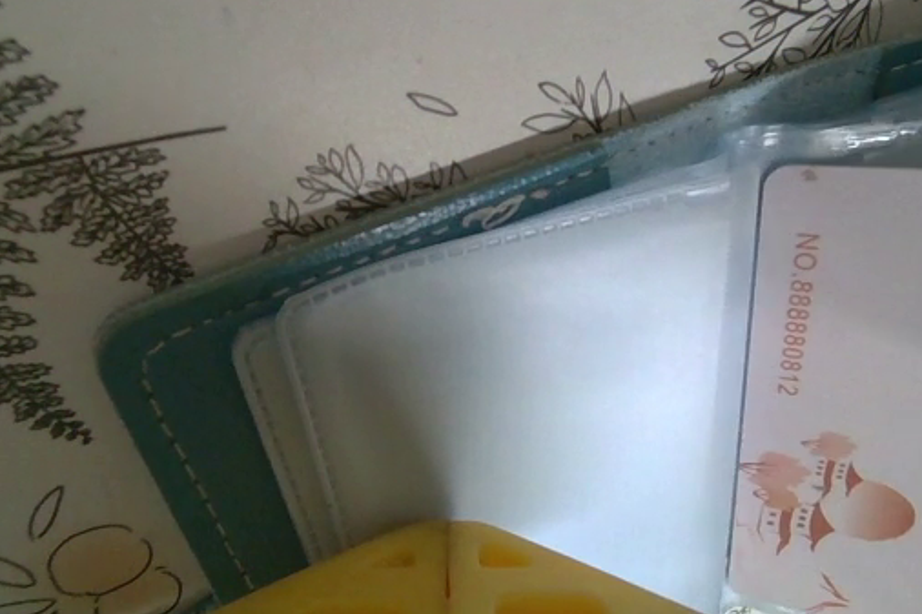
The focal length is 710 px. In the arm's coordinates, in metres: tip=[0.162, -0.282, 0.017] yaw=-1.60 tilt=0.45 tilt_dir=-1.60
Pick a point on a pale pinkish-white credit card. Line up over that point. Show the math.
Pale pinkish-white credit card: at (873, 458)
Spot straight below the gripper: (426, 524)
Gap right in the picture ~ 0.057 m
Gap up in the picture ~ 0.008 m
Picture right, in the arm's axes = (cos(yaw), sin(yaw)) = (cos(-1.60), sin(-1.60)) = (-0.029, -1.000)
Picture up, in the arm's axes = (-sin(yaw), cos(yaw)) = (1.000, -0.029)
Move = gap right * picture right + gap up * picture up = 0.057 * (-0.029, -1.000) + 0.008 * (1.000, -0.029) = (0.006, -0.057) m
Target = tip + move = (0.162, -0.282) + (0.006, -0.057) = (0.168, -0.339) m
Distance to move = sqrt(0.006**2 + (-0.057)**2) = 0.057 m
Lined up before moving (within 0.02 m)? 0.057 >= 0.02, so no
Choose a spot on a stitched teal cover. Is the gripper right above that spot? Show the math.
Stitched teal cover: at (164, 361)
Spot straight below the gripper: (426, 524)
Gap right in the picture ~ -0.029 m
Gap up in the picture ~ 0.035 m
Picture right, in the arm's axes = (cos(yaw), sin(yaw)) = (cos(-1.60), sin(-1.60)) = (-0.029, -1.000)
Picture up, in the arm's axes = (-sin(yaw), cos(yaw)) = (1.000, -0.029)
Move = gap right * picture right + gap up * picture up = -0.029 * (-0.029, -1.000) + 0.035 * (1.000, -0.029) = (0.036, 0.028) m
Target = tip + move = (0.162, -0.282) + (0.036, 0.028) = (0.198, -0.254) m
Distance to move = sqrt(0.036**2 + 0.028**2) = 0.046 m
Lined up (within 0.02 m)? 0.046 >= 0.02, so no
